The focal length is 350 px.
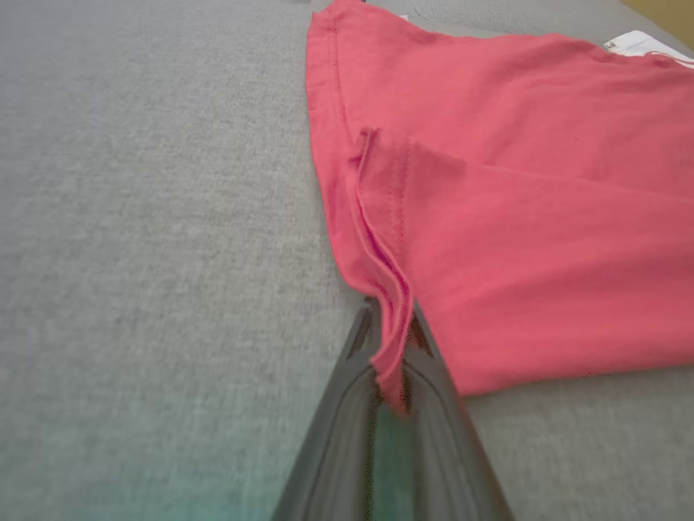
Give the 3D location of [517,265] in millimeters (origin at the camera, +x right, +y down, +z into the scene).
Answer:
(58, 2, 115)

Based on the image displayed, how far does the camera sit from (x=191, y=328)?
100 mm

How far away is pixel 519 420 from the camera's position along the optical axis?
8.9 cm

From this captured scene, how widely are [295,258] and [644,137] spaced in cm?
19.3

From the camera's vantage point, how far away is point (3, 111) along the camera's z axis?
0.516 ft

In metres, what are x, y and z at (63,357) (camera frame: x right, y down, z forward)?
(-0.072, 0.025, 0.095)

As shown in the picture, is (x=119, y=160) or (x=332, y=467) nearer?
(x=332, y=467)

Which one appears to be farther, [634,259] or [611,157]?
[611,157]

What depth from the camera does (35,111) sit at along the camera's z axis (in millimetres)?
157

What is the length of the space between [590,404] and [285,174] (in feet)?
0.415

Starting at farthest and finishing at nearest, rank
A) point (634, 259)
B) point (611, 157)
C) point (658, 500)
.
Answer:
point (611, 157), point (634, 259), point (658, 500)

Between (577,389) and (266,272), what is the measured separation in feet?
0.324

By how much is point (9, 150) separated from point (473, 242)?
173 mm

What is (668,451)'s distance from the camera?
84mm

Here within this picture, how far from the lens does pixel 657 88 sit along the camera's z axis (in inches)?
8.39

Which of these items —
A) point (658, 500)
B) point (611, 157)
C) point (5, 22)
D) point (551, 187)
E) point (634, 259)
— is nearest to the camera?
point (658, 500)

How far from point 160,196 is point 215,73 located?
9.2 cm

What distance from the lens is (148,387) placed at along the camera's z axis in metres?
0.091

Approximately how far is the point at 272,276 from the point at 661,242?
0.141 metres

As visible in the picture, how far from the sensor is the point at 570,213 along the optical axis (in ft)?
0.424

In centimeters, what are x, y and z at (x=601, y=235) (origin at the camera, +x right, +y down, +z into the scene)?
(9.6, -1.0, 12.3)

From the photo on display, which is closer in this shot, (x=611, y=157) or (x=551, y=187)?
(x=551, y=187)

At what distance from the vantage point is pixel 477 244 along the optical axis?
12.0cm
